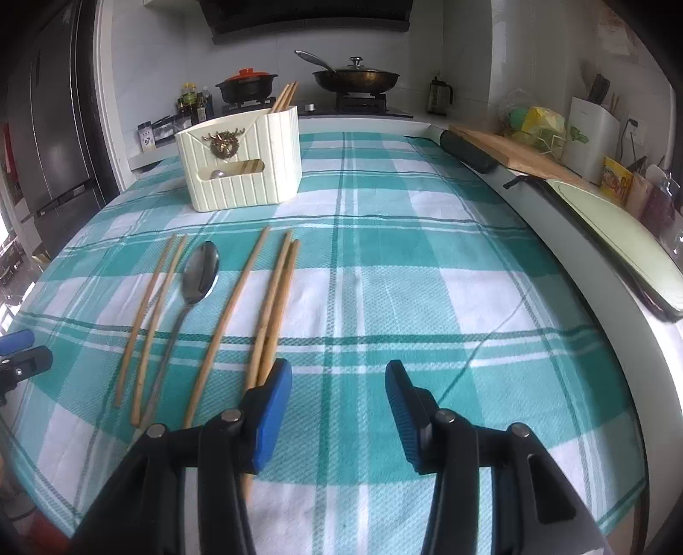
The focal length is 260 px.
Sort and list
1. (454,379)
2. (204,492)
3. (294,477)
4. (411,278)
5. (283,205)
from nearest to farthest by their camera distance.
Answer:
(204,492) < (294,477) < (454,379) < (411,278) < (283,205)

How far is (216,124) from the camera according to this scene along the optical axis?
0.246 metres

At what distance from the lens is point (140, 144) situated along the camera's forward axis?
2.151ft

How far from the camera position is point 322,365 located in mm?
167

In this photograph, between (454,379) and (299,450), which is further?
(454,379)

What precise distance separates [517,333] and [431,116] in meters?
0.996

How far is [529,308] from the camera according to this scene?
19.2cm

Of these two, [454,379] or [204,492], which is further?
[454,379]

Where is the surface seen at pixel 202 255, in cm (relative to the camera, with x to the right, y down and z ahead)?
(-12.5, -3.8, 22.0)

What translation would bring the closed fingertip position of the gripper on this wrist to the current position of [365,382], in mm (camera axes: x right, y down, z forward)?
(16, 18, 28)

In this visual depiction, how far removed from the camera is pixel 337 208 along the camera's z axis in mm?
317

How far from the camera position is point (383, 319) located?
19.2cm

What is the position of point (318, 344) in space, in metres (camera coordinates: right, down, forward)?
(-0.013, 0.034, 0.179)

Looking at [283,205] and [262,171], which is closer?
[262,171]

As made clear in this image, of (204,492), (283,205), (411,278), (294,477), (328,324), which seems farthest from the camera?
(283,205)

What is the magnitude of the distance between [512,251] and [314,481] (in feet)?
0.984

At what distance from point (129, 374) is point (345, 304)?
0.609 feet

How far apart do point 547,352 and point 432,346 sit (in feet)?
0.343

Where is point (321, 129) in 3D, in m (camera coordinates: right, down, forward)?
(-0.045, -0.469, 0.635)

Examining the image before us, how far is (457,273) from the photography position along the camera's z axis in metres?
0.228

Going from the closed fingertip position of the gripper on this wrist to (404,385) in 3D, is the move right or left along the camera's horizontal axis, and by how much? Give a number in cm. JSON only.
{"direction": "right", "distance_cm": 2.5}

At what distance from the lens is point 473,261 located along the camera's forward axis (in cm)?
24.0

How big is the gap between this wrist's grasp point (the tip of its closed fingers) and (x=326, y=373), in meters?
0.037

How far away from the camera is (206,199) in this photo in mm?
320

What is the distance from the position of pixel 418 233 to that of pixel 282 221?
0.156 m

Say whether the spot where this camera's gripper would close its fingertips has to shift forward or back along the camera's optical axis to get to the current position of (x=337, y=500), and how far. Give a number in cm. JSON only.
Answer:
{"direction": "back", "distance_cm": 2.4}

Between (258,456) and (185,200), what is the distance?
44.9 centimetres
